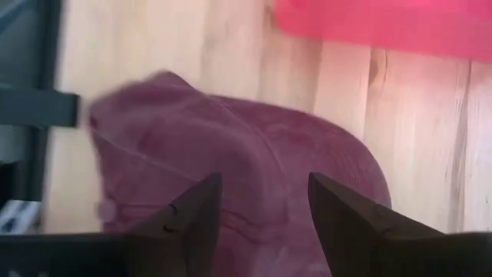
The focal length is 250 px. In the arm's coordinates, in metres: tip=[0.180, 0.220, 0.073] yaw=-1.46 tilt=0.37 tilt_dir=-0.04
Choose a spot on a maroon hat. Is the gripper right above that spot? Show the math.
Maroon hat: at (246, 161)
Where the gripper would land: (255, 167)
Offset right in the image ≈ -0.006 m
Offset up in the image ≈ 0.005 m
Image right, in the arm's axes = (cos(yaw), sin(yaw)) = (cos(-1.46), sin(-1.46)) = (0.111, -0.994)
Image up, in the arm's axes = (-sin(yaw), cos(yaw)) = (0.994, 0.111)
Move = offset right * image right + offset up * image up = -0.006 * (0.111, -0.994) + 0.005 * (0.994, 0.111) = (0.004, 0.007) m
Target = tip + move = (0.180, 0.220) + (0.004, 0.007) = (0.184, 0.227) m
Length of the move = sqrt(0.004^2 + 0.007^2) = 0.008 m
Lined up (within 0.02 m)? 0.008 < 0.02, so yes
